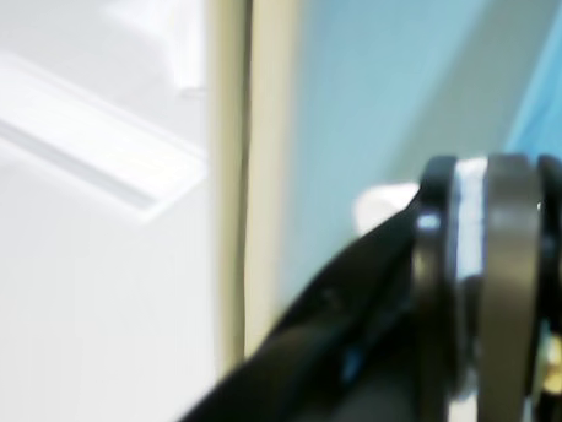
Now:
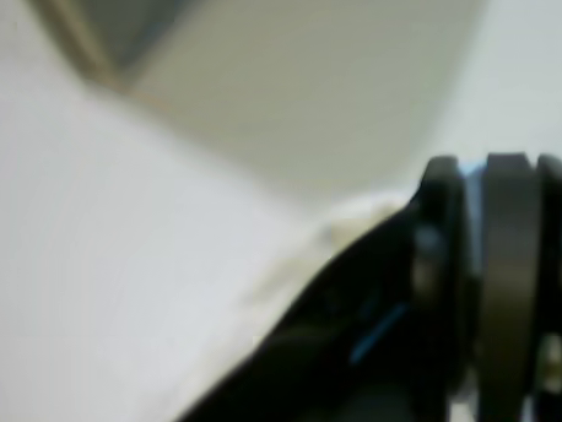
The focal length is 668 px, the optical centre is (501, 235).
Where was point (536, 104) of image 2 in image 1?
out of view
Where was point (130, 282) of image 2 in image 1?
out of view
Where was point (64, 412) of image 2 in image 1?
out of view
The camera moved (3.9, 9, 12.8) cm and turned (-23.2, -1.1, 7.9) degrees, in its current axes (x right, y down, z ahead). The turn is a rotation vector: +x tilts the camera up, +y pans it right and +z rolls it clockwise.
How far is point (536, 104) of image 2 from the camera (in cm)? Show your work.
Match in image 1: out of view, so can't triangulate
Estimated depth ≈ 34.8 cm
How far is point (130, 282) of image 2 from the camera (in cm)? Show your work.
Match in image 1: out of view, so can't triangulate
Estimated depth ≈ 28.6 cm
